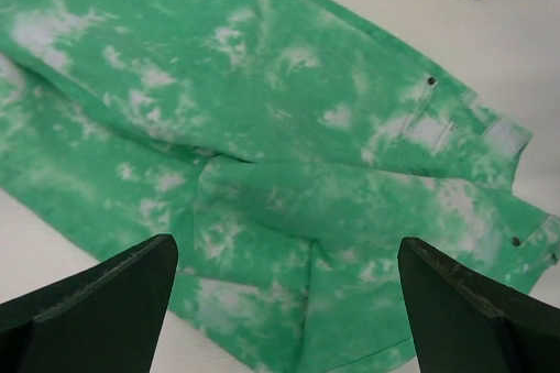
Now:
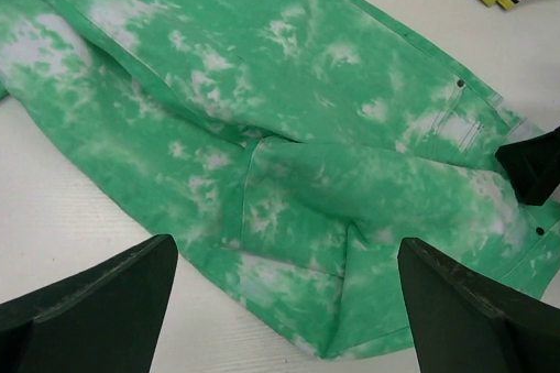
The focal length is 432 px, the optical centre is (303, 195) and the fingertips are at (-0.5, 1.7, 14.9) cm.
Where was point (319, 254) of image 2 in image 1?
[281, 276]
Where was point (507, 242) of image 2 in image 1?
[478, 258]
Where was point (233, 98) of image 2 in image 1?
[175, 118]
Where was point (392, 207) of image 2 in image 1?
[352, 227]
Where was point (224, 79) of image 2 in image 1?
[166, 97]
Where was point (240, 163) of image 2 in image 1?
[190, 186]
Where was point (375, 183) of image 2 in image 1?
[332, 203]
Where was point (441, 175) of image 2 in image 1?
[405, 190]
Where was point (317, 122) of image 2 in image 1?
[269, 138]
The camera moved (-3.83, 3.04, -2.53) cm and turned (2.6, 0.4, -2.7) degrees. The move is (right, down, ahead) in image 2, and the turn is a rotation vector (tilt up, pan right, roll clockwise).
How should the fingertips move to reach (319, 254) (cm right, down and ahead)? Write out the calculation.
Same point in image 1: (281, 276)
Lens distortion: small
With the camera's turn undone = (281, 276) rotated by (-2.6, -0.4, 2.7) degrees = (273, 295)
Disparity in x = 273 − 319 = -46 px
Pixels from centre = 273 − 303 = -30 px
Depth = (focal length × move right − pixels from centre × move ahead) ÷ disparity = (432 × (-3.83) − (-30) × (-2.53)) ÷ (-46) = (-1654.56 − 75.9) ÷ (-46) = -1730.46 ÷ (-46) = 37.6 cm
Right of the camera = (x − centre x) × depth ÷ focal length = (319 − 303) × 37.6 ÷ 432 = 1.4 cm
Down from the camera = (y − centre y) × depth ÷ focal length = (254 − 195) × 37.6 ÷ 432 = 5.1 cm
Offset = (right, down, depth) − fingertips = (1.4, 5.1, 37.6) − (-0.5, 1.7, 14.9) = (1.9, 3.4, 22.7) cm
Would closing now pinch that exact spot? no
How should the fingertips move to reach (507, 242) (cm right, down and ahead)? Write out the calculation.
Same point in image 1: (478, 258)
Lens distortion: small
With the camera's turn undone = (478, 258) rotated by (-2.6, -0.4, 2.7) degrees = (472, 286)
Disparity in y = 286 − 242 = 44 px
Pixels from centre = 286 − 195 = 91 px
Depth = (focal length × move down − pixels from centre × move ahead) ÷ disparity = (432 × 3.04 − 91 × (-2.53)) ÷ 44 = (1313.28 − (-230.23)) ÷ 44 = 1543.51 ÷ 44 = 35.1 cm
Right of the camera ≈ 16.7 cm
Down from the camera ≈ 3.9 cm
Offset = (right, down, depth) − fingertips = (16.7, 3.9, 35.1) − (-0.5, 1.7, 14.9) = (17.2, 2.2, 20.2) cm
Would closing now pinch that exact spot? no
